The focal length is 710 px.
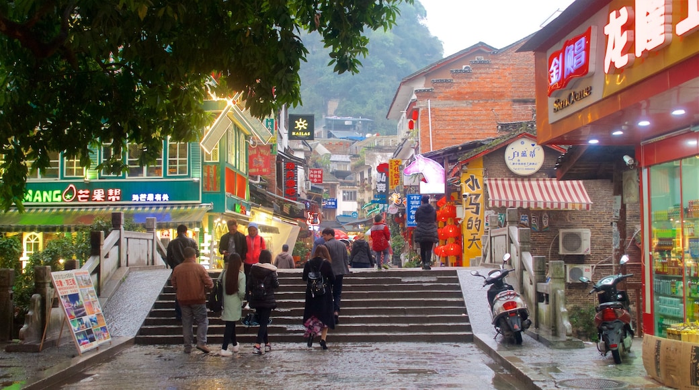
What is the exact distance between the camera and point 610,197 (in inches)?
992

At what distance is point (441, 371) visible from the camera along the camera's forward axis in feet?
32.4

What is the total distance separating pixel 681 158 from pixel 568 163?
348cm

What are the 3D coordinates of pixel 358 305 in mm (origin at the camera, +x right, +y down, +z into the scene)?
(192, 2343, 15039)

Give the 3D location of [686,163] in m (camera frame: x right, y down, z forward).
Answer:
(4.93, -0.47, 10.38)

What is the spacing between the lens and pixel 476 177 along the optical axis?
26.4 metres

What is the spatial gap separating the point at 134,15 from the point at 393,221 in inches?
1382

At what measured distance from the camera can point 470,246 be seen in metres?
27.2

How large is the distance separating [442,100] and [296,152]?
26.8m

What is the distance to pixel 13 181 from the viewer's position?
978 centimetres

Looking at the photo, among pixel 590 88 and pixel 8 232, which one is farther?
pixel 8 232

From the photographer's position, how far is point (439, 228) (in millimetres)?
28250

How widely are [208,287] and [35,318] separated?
2.90 m

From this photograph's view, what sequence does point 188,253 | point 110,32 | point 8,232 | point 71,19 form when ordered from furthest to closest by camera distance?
1. point 8,232
2. point 188,253
3. point 71,19
4. point 110,32

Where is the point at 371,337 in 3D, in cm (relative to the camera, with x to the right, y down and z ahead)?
(41, 270, 1342)

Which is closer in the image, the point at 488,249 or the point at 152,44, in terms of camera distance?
the point at 152,44

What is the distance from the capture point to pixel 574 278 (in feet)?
77.6

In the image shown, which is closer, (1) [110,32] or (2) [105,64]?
(1) [110,32]

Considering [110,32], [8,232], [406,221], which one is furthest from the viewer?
[406,221]

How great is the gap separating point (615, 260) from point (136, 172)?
1680cm

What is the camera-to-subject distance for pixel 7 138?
9430 millimetres

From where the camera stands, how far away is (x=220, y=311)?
1162 cm

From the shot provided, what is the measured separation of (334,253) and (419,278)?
11.8 ft
